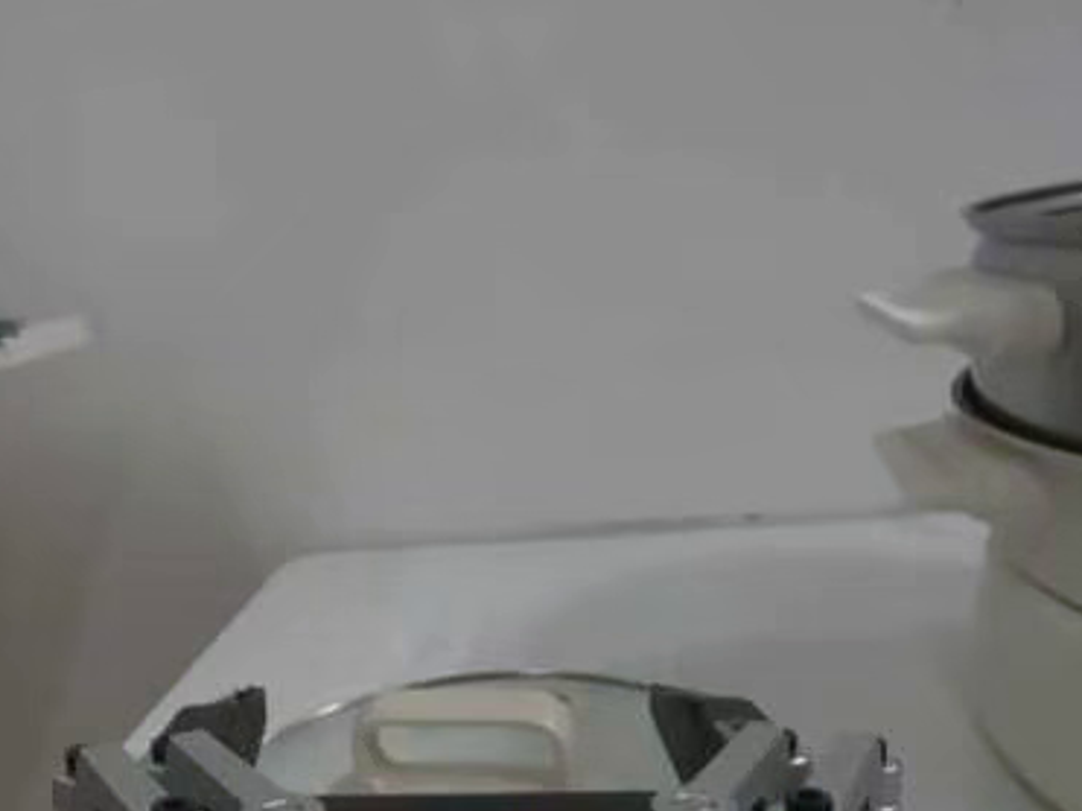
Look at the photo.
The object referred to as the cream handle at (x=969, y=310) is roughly 63 mm long.
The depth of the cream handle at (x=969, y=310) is 312 mm.
